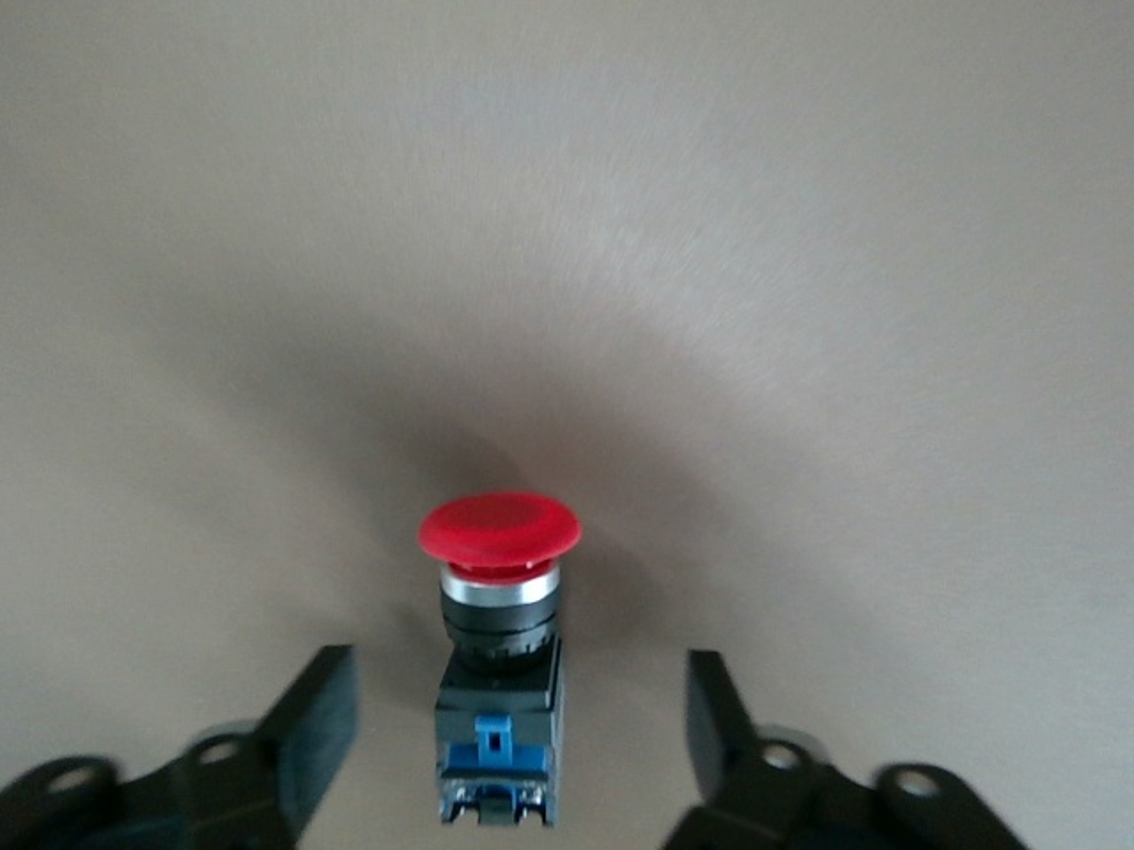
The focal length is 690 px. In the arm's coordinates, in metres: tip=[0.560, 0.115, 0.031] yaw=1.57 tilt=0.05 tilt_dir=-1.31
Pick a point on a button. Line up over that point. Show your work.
Button: pixel (498, 638)
Going straight down, the gripper lands at: (526, 677)
Offset right in the image ~ -0.005 m
Offset up in the image ~ 0.012 m
Image right, in the arm's axes = (cos(yaw), sin(yaw)) = (cos(1.57), sin(1.57)) = (0.001, 1.000)
Image up, in the arm's axes = (-sin(yaw), cos(yaw)) = (-1.000, 0.001)
Move = offset right * image right + offset up * image up = -0.005 * (0.001, 1.000) + 0.012 * (-1.000, 0.001) = (-0.012, -0.005) m
Goal = tip + move = (0.560, 0.115) + (-0.012, -0.005) = (0.548, 0.110) m
Distance to move = sqrt((-0.012)**2 + (-0.005)**2) = 0.013 m
Lined up to begin with (within 0.02 m)? 0.013 < 0.02, so yes
